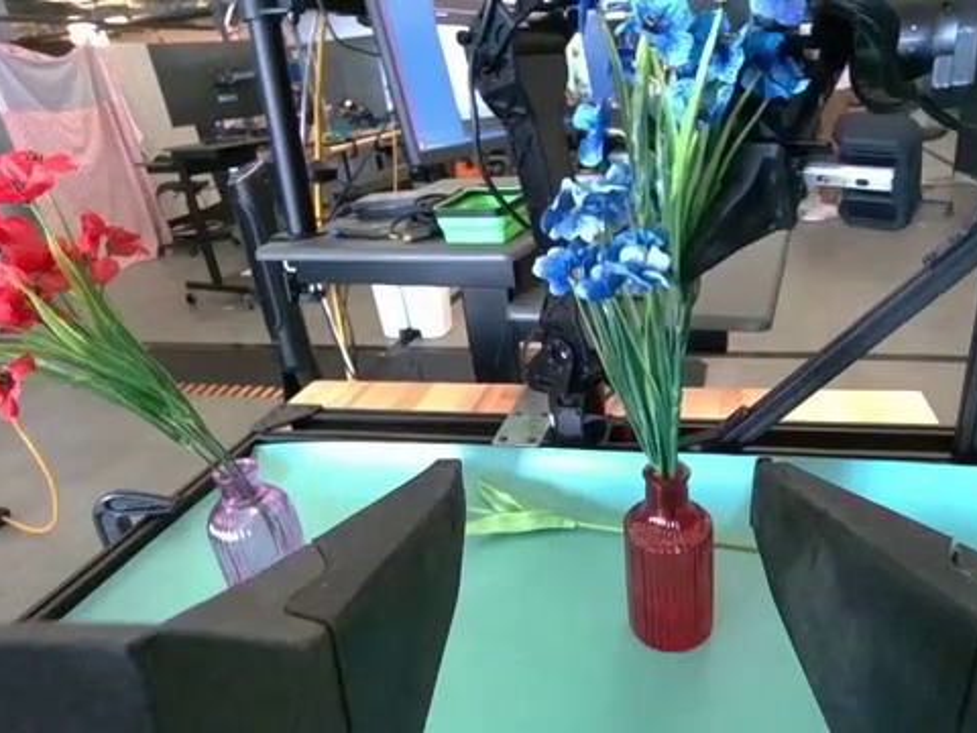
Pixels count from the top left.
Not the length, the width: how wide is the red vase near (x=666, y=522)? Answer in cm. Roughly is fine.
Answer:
6 cm
